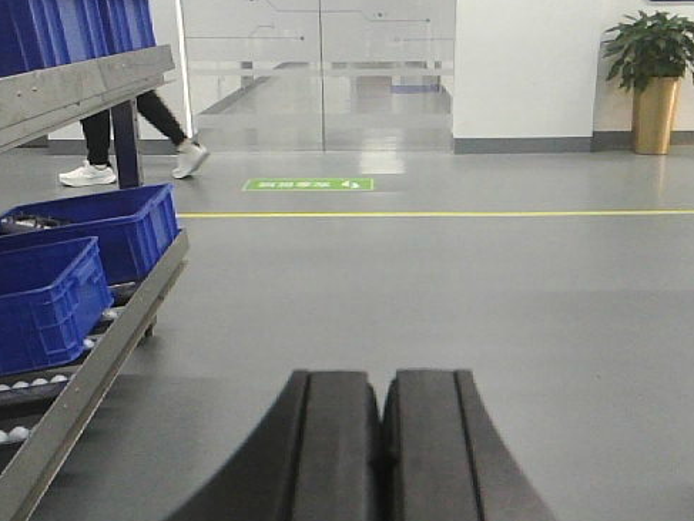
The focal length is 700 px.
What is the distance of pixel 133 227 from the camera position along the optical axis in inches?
68.37

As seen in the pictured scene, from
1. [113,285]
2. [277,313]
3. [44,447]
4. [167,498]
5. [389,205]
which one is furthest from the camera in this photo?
[389,205]

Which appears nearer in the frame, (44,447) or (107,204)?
(44,447)

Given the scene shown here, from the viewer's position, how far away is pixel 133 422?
180.5cm

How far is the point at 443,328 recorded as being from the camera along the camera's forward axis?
224.9 centimetres

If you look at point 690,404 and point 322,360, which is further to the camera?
point 322,360

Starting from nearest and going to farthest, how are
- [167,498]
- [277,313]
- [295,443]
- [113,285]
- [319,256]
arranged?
[295,443] → [167,498] → [113,285] → [277,313] → [319,256]

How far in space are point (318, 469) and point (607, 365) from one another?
6.796 feet

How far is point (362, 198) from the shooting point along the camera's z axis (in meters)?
3.683

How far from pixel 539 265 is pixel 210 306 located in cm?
126.4

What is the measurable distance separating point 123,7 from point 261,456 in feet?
5.748

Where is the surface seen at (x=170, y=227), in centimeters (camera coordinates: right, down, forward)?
(-49.3, -9.5, 199.1)

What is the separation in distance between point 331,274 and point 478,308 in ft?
1.983

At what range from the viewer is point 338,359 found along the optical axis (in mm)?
2072

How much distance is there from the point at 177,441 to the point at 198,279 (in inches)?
40.95

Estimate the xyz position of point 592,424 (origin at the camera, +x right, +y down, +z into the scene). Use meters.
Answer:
(0.602, 0.402, 1.741)

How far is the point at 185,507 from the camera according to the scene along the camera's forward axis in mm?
85

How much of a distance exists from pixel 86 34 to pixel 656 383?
1644 millimetres

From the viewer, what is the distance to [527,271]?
8.825ft

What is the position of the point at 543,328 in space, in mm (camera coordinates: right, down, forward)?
(626, 215, 2233)

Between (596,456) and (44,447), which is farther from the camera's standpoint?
(596,456)

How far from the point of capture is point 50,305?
135.8cm

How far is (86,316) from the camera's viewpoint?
1504mm
